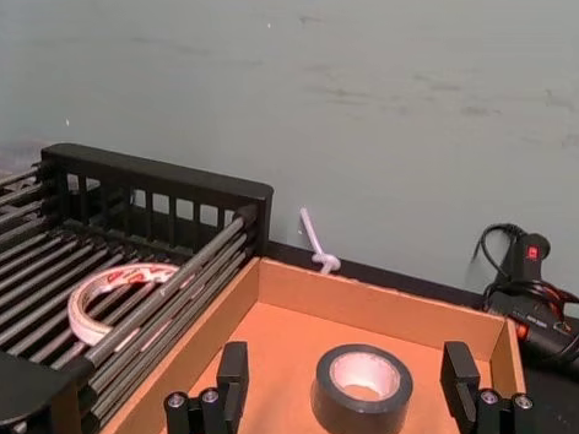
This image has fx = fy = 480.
Query: So which is further, the spot at x=499, y=43 or the spot at x=172, y=312?
Result: The spot at x=499, y=43, I'd say.
Query: Checking: how far is the spot at x=525, y=255 from the spot at x=220, y=151?
Result: Approximately 30.6 centimetres.
Query: What distance is the spot at x=312, y=309 from the camera at?
Result: Roughly 38.5 centimetres from the viewpoint.
Query: depth from camera for the spot at x=43, y=255
Result: 42.8 centimetres, roughly.
Query: i need the depth for the spot at x=525, y=255
Result: 38.0 centimetres from the camera.
Query: Of the spot at x=220, y=151 and the spot at x=508, y=68, which has the smaller depth?
Result: The spot at x=508, y=68 is nearer.
Query: Estimate the true distance between the spot at x=499, y=43 and the spot at x=508, y=68.
Result: 2.1 centimetres
Query: Distance of the spot at x=43, y=255 relative to the spot at x=172, y=312?
Result: My estimate is 20.4 centimetres.
